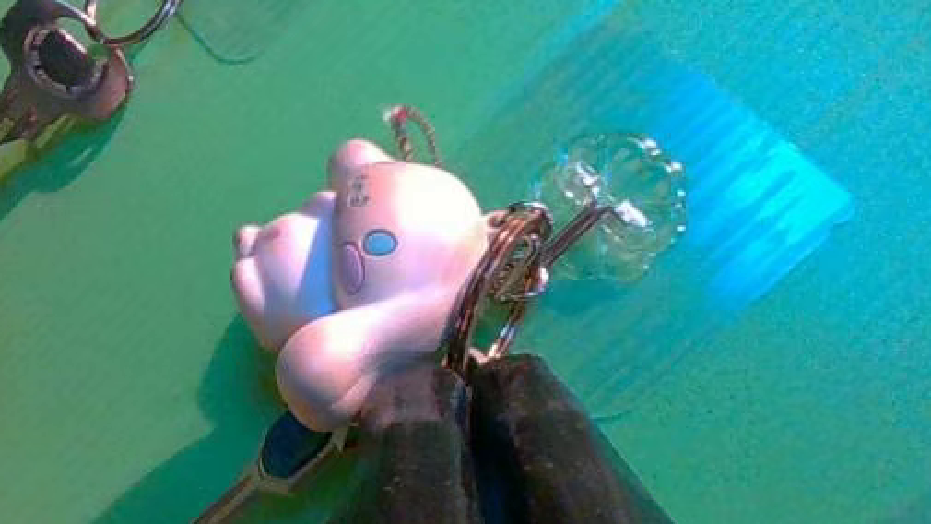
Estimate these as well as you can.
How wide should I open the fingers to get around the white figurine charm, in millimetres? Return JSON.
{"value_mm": 39}

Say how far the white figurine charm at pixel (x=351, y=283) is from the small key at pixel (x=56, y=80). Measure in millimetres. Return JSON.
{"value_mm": 93}

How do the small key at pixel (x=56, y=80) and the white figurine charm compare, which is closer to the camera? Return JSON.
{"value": "white figurine charm"}

